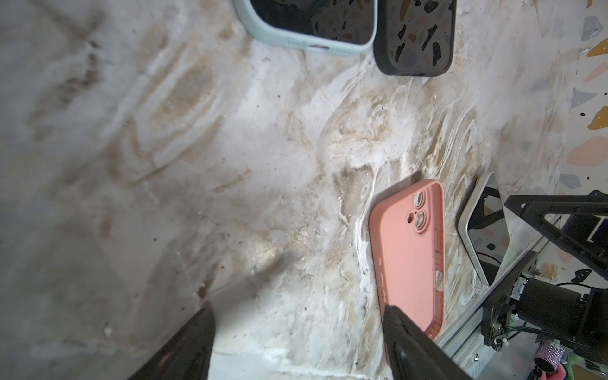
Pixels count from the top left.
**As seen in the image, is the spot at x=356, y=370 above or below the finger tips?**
The spot at x=356, y=370 appears below the finger tips in the image.

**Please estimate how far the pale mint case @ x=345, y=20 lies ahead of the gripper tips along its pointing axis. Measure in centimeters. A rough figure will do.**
To be level with the pale mint case @ x=345, y=20, the gripper must still advance 7 centimeters.

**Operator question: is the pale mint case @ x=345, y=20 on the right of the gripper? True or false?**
True

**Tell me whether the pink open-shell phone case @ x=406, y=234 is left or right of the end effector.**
Relative to the gripper, the pink open-shell phone case @ x=406, y=234 is on the right.

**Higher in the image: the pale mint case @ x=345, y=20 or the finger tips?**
In the image, the pale mint case @ x=345, y=20 appears higher than the finger tips.

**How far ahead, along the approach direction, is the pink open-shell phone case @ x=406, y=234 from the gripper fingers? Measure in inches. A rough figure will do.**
Depth-wise, along the approach, the pink open-shell phone case @ x=406, y=234 lies in front of the fingers by 3 inches.

